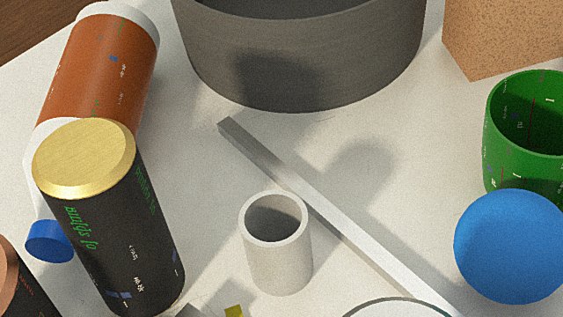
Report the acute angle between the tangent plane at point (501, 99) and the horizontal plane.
88°

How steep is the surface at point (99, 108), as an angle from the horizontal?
34°

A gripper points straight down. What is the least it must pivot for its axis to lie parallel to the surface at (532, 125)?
7°

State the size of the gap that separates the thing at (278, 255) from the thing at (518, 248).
84 mm

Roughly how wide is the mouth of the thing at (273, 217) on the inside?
34 mm

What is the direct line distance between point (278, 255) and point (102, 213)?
106 mm

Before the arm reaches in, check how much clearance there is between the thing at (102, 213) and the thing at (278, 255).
41 mm

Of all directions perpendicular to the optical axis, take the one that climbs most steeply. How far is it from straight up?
50°

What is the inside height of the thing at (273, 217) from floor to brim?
53 mm

